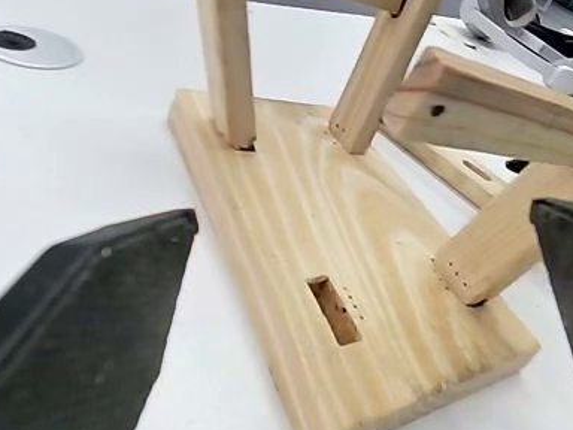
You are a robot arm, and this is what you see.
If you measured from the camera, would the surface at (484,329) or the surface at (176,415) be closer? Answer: the surface at (176,415)
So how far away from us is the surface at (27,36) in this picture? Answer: 34.5 cm
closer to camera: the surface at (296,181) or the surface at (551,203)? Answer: the surface at (551,203)
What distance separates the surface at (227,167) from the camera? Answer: 25.5 cm
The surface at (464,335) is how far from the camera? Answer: 21.3 cm
